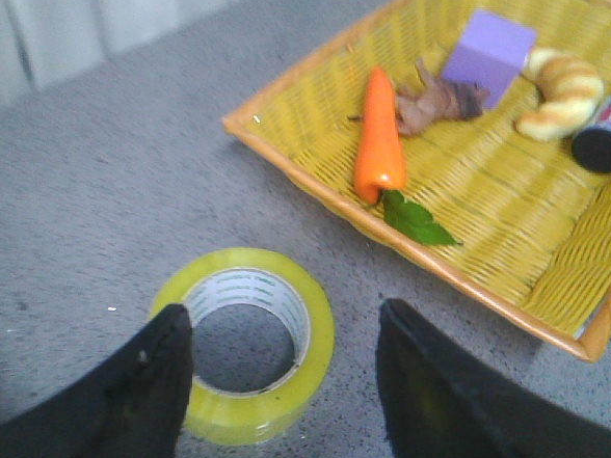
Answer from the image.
Scanning the photo bottom row first and moving up, which gets encountered later, the orange carrot or the tape?
the orange carrot
If I put my fingers on the left side of the orange carrot, from the camera's view, are they between the orange carrot and the tape?
yes
Would the brown wicker basket near x=533, y=216 get closer to the centre if the camera's view shifted right?
yes
With x counting up from the image's left edge, would assigning the tape's x to the orange carrot by mistake give an x that is too small or too large?
too small
